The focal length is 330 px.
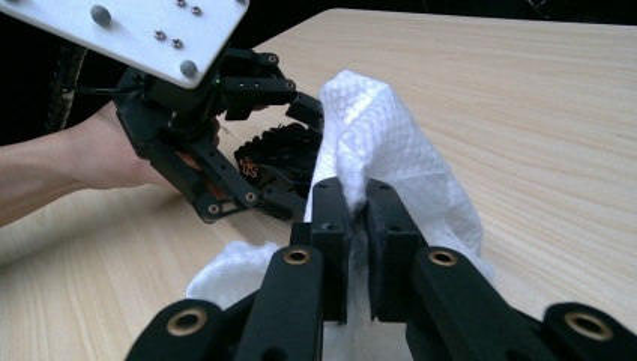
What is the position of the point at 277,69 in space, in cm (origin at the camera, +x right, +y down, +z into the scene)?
(-2.9, -7.7, 22.9)

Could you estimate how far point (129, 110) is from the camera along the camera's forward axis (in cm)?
17.3

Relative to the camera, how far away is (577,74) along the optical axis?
0.922 ft

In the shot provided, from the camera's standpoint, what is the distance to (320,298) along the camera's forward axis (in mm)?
57

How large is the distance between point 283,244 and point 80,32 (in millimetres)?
157

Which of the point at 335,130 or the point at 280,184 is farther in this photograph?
the point at 280,184

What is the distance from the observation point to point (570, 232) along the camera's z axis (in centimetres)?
18.0

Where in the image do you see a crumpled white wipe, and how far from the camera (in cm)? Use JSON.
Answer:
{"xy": [391, 151], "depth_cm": 11.9}

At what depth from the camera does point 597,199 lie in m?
0.19

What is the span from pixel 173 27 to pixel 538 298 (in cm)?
20.8

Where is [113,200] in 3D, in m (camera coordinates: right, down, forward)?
(-0.198, 0.020, 0.314)

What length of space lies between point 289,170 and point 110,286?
15.6cm

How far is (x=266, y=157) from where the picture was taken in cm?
22.6

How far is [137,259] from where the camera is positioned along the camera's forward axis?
248mm

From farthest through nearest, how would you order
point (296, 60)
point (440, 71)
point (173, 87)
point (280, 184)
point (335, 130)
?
point (296, 60) → point (440, 71) → point (280, 184) → point (173, 87) → point (335, 130)

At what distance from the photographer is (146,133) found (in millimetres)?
174

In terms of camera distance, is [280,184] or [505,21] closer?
[280,184]

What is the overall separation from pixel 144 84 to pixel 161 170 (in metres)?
0.05
